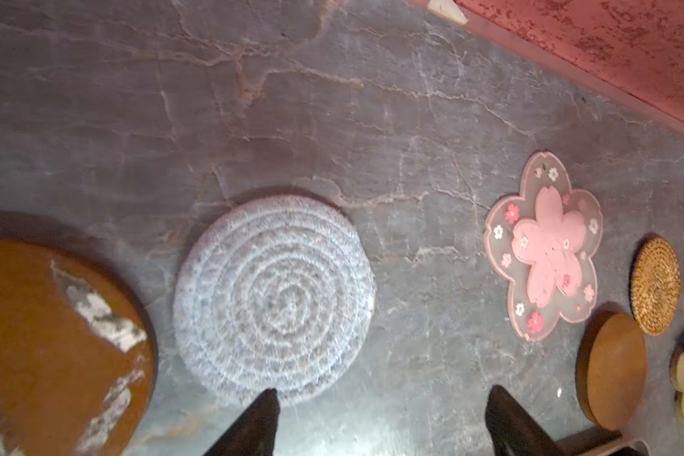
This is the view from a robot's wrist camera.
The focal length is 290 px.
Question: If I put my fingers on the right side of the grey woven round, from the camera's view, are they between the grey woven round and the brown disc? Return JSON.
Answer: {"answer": "no"}

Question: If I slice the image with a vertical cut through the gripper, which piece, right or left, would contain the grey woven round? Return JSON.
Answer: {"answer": "left"}

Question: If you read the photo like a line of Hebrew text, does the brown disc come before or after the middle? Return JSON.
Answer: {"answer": "after"}

